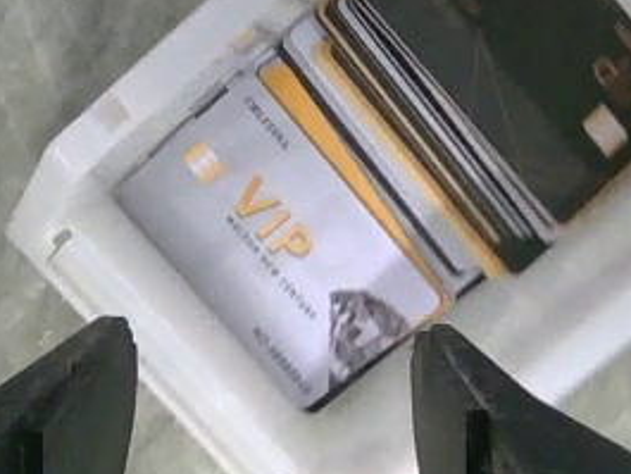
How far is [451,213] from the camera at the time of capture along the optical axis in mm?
267

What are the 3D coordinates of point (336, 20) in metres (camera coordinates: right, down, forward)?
(0.006, -0.060, 0.258)

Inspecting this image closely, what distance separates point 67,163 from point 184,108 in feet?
0.19

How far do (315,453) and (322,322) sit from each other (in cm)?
3.8

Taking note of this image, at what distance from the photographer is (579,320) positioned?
8.44 inches

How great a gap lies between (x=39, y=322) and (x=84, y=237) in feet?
0.21

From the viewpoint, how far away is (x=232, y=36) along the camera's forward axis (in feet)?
0.67

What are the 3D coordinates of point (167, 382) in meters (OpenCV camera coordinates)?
(-0.044, 0.043, 0.277)

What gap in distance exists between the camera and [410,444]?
0.24 metres

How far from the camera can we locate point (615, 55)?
25.5 cm

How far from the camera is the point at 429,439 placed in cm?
12.1

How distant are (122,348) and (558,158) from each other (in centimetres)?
15.5

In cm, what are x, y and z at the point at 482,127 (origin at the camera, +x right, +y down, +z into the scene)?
(4.6, -3.0, 25.8)

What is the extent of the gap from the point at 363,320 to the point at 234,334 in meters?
0.04

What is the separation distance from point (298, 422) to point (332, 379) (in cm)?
1.6

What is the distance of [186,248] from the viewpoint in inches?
10.68

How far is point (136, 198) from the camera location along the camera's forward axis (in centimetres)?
27.1

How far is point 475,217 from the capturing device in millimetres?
266
